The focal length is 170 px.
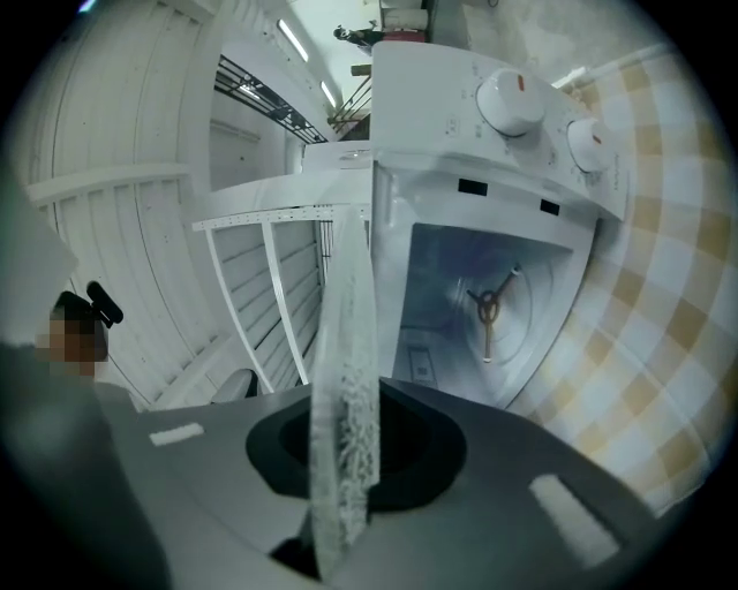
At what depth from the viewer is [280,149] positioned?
496.7cm

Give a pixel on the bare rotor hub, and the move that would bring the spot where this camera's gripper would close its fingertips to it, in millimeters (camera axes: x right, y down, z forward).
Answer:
(488, 305), offset (232, -29, 177)

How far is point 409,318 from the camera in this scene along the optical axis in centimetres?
45.7

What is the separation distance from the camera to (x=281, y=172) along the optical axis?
17.943ft

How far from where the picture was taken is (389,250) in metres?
0.134

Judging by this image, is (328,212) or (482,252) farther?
(328,212)

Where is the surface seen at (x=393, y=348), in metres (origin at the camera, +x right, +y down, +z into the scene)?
(0.029, 0.058, 0.175)

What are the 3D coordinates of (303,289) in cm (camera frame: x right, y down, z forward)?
(-43.3, -2.0, 117.0)

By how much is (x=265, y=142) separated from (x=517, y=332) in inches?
293.05

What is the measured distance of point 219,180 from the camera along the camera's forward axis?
319.1 centimetres

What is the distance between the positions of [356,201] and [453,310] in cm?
87.3

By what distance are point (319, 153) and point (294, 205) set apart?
7.832 ft

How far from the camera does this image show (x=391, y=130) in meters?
0.088

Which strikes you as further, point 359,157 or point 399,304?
point 359,157

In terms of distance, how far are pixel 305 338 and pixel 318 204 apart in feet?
3.039

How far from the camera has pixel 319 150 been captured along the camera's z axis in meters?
2.464

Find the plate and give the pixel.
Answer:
(346, 335)

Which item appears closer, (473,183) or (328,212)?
(473,183)

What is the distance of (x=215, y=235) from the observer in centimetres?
76.4
